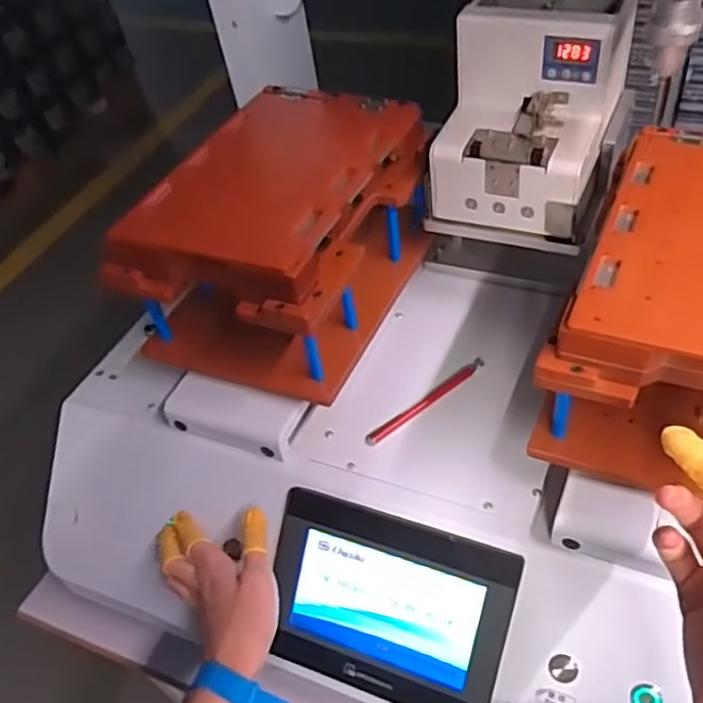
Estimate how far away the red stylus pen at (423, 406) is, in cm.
62.6
